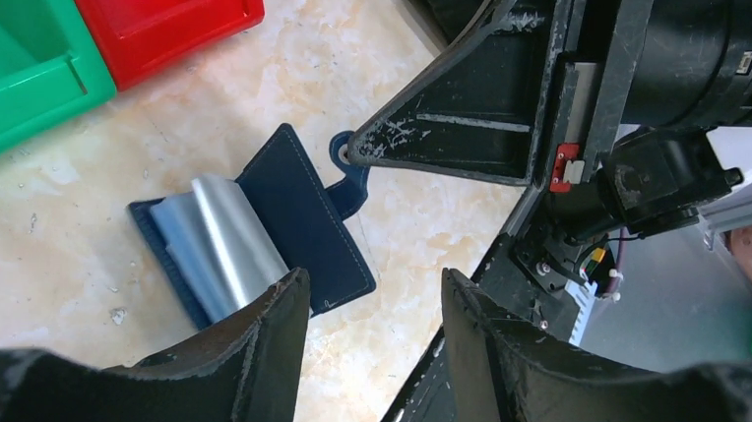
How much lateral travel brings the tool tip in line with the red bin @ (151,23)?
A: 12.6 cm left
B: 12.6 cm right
A
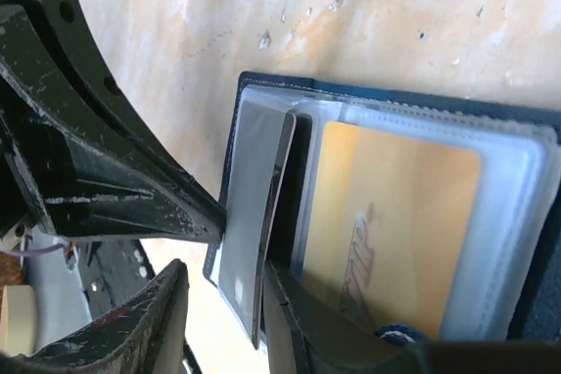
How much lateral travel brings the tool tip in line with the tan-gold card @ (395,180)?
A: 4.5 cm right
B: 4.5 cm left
A
